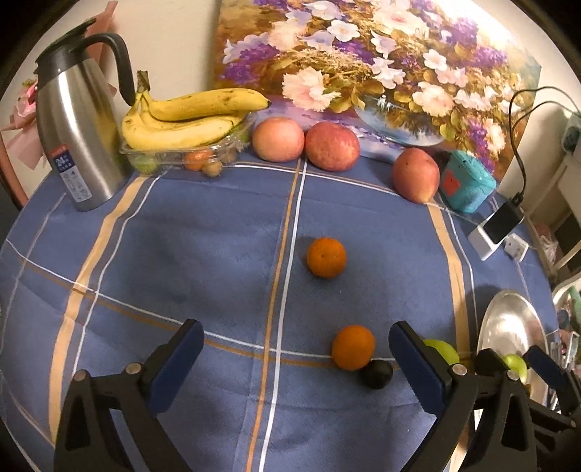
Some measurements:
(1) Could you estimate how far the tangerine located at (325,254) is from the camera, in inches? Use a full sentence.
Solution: The tangerine located at (325,254) appears at a camera distance of 7.6 inches.
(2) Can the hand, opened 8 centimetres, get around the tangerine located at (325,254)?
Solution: Yes
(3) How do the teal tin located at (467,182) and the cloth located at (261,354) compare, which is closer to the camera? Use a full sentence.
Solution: From the camera's viewpoint, the closer of the teal tin located at (467,182) and the cloth located at (261,354) is the cloth.
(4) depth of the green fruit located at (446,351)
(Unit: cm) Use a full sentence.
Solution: In this image, the depth of the green fruit located at (446,351) is roughly 14.6 centimetres.
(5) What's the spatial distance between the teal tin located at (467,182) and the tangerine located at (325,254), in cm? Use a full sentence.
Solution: In the real scene, the teal tin located at (467,182) and the tangerine located at (325,254) are separated by 27.6 centimetres, point to point.
